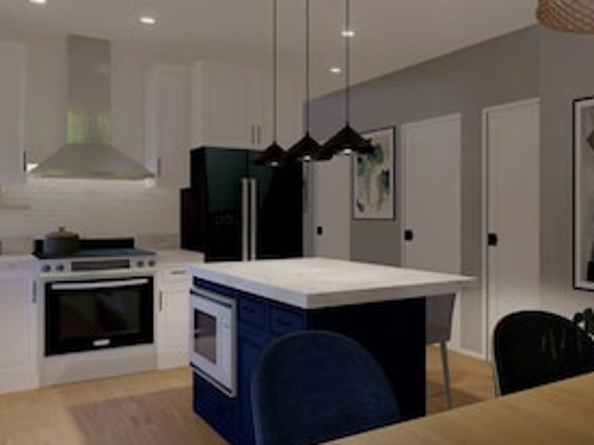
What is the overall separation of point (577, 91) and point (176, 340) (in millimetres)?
3372

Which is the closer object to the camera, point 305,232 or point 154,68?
point 154,68

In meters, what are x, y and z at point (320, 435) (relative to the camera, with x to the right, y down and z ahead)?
(0.07, 0.55, 1.55)

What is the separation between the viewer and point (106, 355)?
14.9 feet

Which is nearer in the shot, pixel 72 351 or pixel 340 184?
pixel 72 351

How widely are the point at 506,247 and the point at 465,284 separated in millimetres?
1789

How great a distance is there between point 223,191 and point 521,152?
242 cm

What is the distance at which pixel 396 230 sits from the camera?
555 cm

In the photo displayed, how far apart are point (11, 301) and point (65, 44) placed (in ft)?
6.46

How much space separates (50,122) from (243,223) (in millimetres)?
1626

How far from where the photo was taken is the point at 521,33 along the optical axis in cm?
426

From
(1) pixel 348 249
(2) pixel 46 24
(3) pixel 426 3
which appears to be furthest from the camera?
(1) pixel 348 249

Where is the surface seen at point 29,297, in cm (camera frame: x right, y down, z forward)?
(-176, 51, 434)

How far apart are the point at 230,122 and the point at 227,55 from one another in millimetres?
530

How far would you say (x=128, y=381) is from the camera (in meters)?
4.48

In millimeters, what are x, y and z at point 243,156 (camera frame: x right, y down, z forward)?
(-421, -548, 5249)

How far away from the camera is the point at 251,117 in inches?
208

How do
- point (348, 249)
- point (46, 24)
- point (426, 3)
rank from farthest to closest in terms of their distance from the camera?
point (348, 249)
point (46, 24)
point (426, 3)

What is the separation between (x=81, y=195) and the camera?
5.19 m

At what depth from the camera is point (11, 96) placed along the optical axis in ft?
15.3

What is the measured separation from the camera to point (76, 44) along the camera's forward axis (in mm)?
4911

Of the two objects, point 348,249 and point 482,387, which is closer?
point 482,387

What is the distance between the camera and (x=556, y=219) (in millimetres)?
3783
